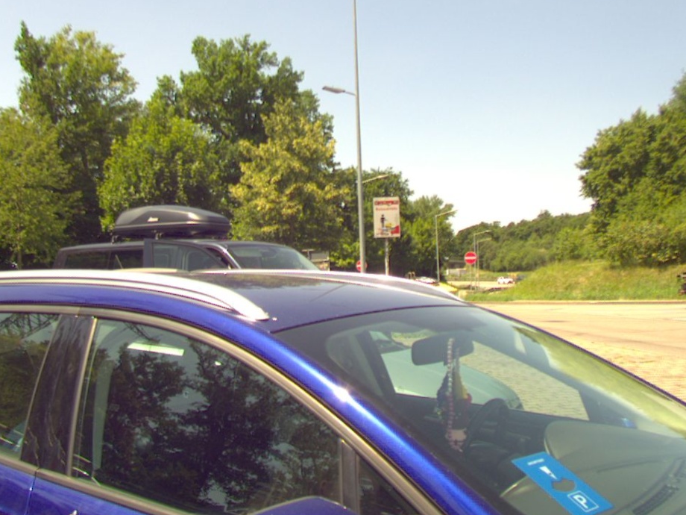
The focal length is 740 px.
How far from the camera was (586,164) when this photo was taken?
172 ft

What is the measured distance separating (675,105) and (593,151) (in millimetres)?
14743

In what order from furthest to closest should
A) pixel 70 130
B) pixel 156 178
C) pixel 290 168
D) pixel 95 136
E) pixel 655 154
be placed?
1. pixel 95 136
2. pixel 655 154
3. pixel 70 130
4. pixel 156 178
5. pixel 290 168

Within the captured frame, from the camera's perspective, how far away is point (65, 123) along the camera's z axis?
43.3 m

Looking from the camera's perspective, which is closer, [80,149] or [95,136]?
[80,149]

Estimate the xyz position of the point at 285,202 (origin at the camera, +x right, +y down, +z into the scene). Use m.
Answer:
(-1.90, -1.69, 23.79)

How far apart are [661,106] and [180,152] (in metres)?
33.9

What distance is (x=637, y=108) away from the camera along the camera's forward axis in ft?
168

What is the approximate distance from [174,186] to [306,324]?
1282 inches

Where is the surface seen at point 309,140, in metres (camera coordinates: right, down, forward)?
(-1.19, -3.70, 24.41)

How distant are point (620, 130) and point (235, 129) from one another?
34628 millimetres

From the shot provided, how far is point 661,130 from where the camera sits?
50476 mm

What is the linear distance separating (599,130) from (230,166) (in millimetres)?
31504

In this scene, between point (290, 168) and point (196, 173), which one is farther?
point (196, 173)

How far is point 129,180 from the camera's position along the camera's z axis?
3487 cm

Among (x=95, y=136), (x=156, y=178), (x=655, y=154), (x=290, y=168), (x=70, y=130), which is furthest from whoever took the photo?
(x=95, y=136)

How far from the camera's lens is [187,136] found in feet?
118

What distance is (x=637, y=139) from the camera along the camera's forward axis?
4894cm

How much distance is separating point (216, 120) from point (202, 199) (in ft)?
117

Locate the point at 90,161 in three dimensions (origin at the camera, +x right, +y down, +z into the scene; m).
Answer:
(-15.98, -5.87, 45.40)

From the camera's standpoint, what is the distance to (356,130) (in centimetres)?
2745

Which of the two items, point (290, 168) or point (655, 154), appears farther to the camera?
point (655, 154)

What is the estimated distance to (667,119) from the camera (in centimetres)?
5214
